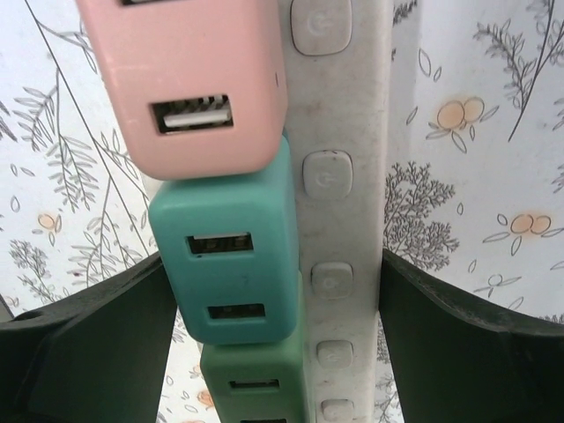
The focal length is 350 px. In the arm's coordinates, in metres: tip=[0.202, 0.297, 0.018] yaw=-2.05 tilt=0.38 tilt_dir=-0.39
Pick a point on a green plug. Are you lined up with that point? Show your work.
Green plug: at (256, 380)
Going straight down, the gripper lands at: (279, 254)
Offset right in the image: about -0.004 m
Offset up in the image: about -0.001 m
Image right, in the arm's axes = (cos(yaw), sin(yaw)) = (cos(-2.05), sin(-2.05)) = (-0.461, -0.887)
Image up, in the arm's axes = (-sin(yaw), cos(yaw)) = (0.887, -0.461)
Move = offset right * image right + offset up * image up = -0.004 * (-0.461, -0.887) + (-0.001) * (0.887, -0.461) = (0.001, 0.004) m
Target = tip + move = (0.202, 0.297) + (0.001, 0.004) = (0.203, 0.301) m
Distance to move = sqrt(0.001^2 + 0.004^2) = 0.004 m
Lined up (within 0.02 m)? 0.004 < 0.02, so yes
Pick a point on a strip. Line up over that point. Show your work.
Strip: at (339, 219)
Going straight down, the gripper lands at: (279, 254)
Offset right in the image: about 0.021 m
Offset up in the image: about 0.030 m
Image right, in the arm's axes = (cos(yaw), sin(yaw)) = (cos(-2.05), sin(-2.05)) = (-0.461, -0.887)
Image up, in the arm's axes = (-sin(yaw), cos(yaw)) = (0.887, -0.461)
Move = offset right * image right + offset up * image up = 0.021 * (-0.461, -0.887) + 0.030 * (0.887, -0.461) = (0.017, -0.032) m
Target = tip + move = (0.202, 0.297) + (0.017, -0.032) = (0.219, 0.265) m
Distance to move = sqrt(0.017^2 + (-0.032)^2) = 0.036 m
Lined up before the move (within 0.02 m)? 0.036 >= 0.02, so no
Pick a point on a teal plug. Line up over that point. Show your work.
Teal plug: at (234, 255)
Going straight down, the gripper lands at: (279, 254)
Offset right in the image: about -0.007 m
Offset up in the image: about 0.041 m
Image right, in the arm's axes = (cos(yaw), sin(yaw)) = (cos(-2.05), sin(-2.05)) = (-0.461, -0.887)
Image up, in the arm's axes = (-sin(yaw), cos(yaw)) = (0.887, -0.461)
Move = offset right * image right + offset up * image up = -0.007 * (-0.461, -0.887) + 0.041 * (0.887, -0.461) = (0.040, -0.013) m
Target = tip + move = (0.202, 0.297) + (0.040, -0.013) = (0.242, 0.284) m
Distance to move = sqrt(0.040^2 + (-0.013)^2) = 0.042 m
Lined up before the move (within 0.02 m)? 0.042 >= 0.02, so no
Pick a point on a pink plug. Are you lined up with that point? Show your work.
Pink plug: at (203, 79)
Going straight down, the gripper lands at: (279, 254)
Offset right in the image: about -0.010 m
Offset up in the image: about 0.078 m
Image right, in the arm's axes = (cos(yaw), sin(yaw)) = (cos(-2.05), sin(-2.05)) = (-0.461, -0.887)
Image up, in the arm's axes = (-sin(yaw), cos(yaw)) = (0.887, -0.461)
Move = offset right * image right + offset up * image up = -0.010 * (-0.461, -0.887) + 0.078 * (0.887, -0.461) = (0.074, -0.027) m
Target = tip + move = (0.202, 0.297) + (0.074, -0.027) = (0.276, 0.270) m
Distance to move = sqrt(0.074^2 + (-0.027)^2) = 0.079 m
Lined up (within 0.02 m)? 0.079 >= 0.02, so no
